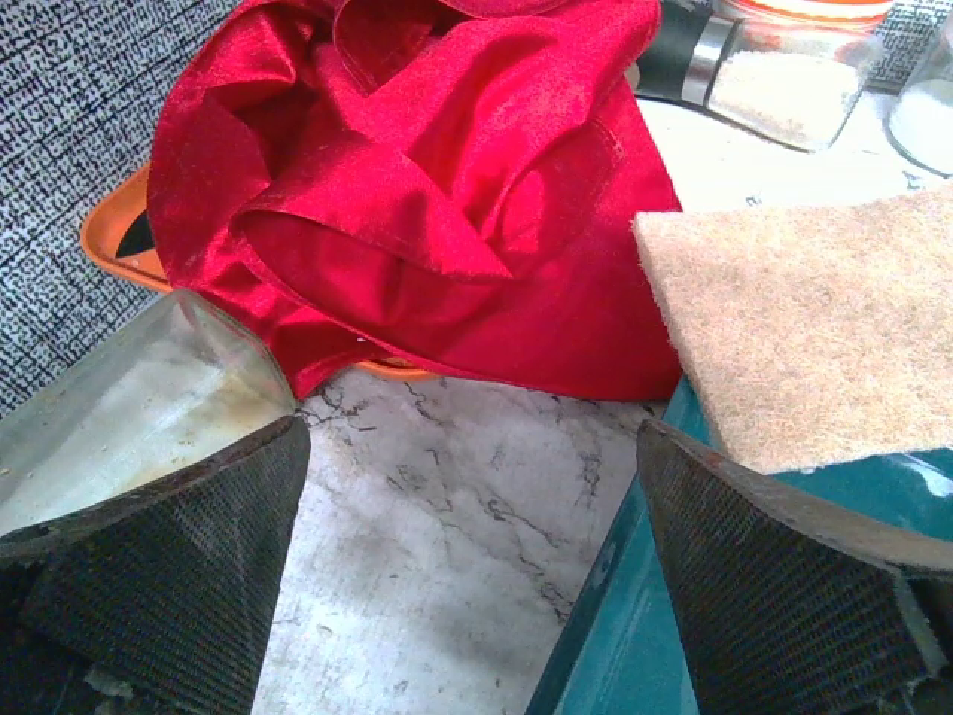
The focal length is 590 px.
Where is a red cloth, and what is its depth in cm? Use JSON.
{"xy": [411, 179], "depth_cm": 22.6}
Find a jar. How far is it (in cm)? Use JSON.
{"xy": [920, 118], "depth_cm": 33.7}
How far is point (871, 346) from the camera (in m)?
0.176
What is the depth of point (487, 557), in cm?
21.3
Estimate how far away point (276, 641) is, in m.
0.197
